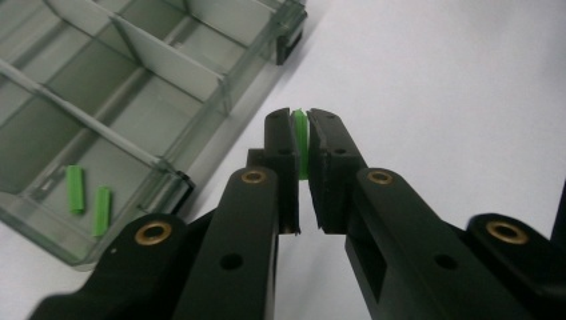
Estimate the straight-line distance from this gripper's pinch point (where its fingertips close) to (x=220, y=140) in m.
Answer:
0.074

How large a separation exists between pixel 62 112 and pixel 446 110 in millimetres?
225

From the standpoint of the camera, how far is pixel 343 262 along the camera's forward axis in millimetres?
156

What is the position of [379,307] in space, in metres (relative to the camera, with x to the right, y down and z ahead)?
(0.023, 0.036, 0.070)

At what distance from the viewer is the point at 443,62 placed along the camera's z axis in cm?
20.5

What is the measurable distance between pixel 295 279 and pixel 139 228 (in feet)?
0.350

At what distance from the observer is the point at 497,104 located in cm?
20.0

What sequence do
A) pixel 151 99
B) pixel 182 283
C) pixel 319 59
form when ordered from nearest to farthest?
pixel 182 283, pixel 151 99, pixel 319 59

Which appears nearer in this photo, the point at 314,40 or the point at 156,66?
the point at 156,66

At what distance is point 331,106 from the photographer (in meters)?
0.184

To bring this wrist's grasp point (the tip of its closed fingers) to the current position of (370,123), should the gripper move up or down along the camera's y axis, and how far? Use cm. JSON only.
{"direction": "up", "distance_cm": 1.9}

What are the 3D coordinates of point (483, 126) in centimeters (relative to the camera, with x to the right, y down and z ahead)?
(13.5, -2.3, 19.3)

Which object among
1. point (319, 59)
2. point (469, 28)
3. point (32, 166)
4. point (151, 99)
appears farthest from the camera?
point (469, 28)

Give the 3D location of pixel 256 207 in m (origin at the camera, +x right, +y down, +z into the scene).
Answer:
(-0.006, 0.011, 0.067)

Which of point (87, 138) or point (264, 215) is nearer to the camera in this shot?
point (264, 215)

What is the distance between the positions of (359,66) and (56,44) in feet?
0.629

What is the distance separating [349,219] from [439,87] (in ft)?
0.511

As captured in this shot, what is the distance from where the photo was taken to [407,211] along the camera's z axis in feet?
0.217

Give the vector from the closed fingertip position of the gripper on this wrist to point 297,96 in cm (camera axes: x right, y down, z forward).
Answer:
(0.4, -3.6, 7.6)

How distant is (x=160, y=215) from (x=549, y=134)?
25.0 cm

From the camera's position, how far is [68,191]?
0.485 feet

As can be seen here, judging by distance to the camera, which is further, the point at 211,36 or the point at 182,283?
the point at 211,36

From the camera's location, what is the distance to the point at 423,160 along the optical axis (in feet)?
0.591

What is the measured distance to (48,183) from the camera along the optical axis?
0.151 metres

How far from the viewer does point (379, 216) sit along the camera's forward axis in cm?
6.5

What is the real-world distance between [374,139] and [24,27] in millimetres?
226

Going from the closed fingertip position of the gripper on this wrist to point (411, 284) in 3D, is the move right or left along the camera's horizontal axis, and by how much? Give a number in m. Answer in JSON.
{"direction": "right", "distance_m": 0.019}
